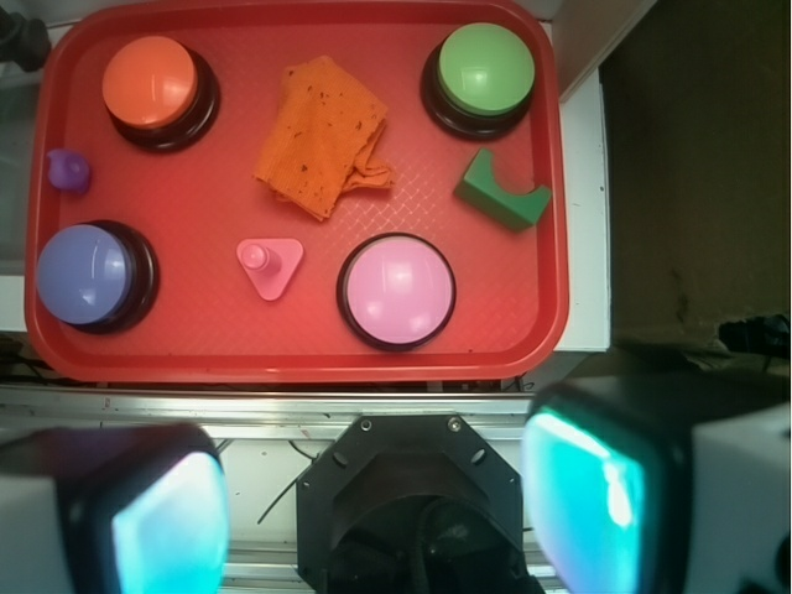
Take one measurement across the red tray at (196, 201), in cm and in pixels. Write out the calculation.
Actual span ≈ 38.0 cm
Edge pixels: (31, 191), (562, 191)
Span in the image = 562 - 31 = 531 px
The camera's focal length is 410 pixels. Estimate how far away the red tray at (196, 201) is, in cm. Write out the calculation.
Depth = focal length * actual span / span in the image = 410 * 38.0 / 531 = 29.3 cm
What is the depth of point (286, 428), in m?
0.28
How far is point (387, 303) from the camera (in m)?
0.26
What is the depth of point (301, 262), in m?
0.29
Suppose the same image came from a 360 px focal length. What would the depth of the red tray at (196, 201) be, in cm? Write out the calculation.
Depth = focal length * actual span / span in the image = 360 * 38.0 / 531 = 25.8 cm
